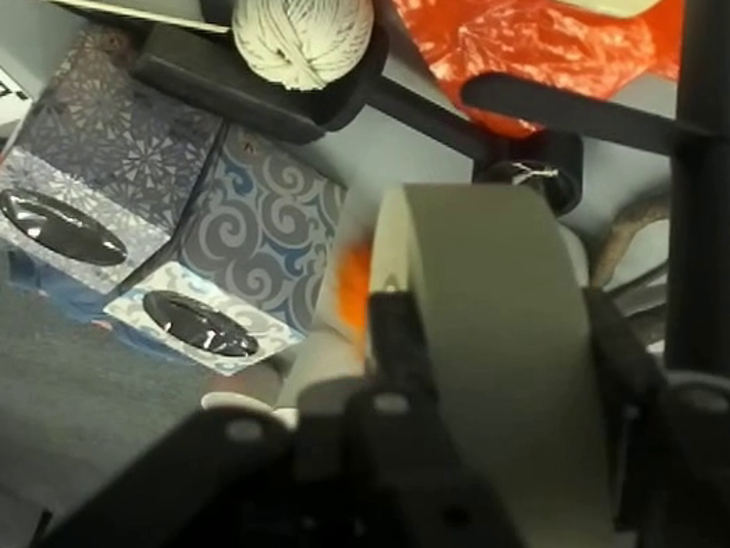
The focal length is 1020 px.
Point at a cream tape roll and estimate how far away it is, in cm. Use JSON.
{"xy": [472, 251], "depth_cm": 16.7}
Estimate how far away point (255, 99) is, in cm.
64.3
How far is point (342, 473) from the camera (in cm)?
12.0
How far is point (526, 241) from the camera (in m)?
0.169
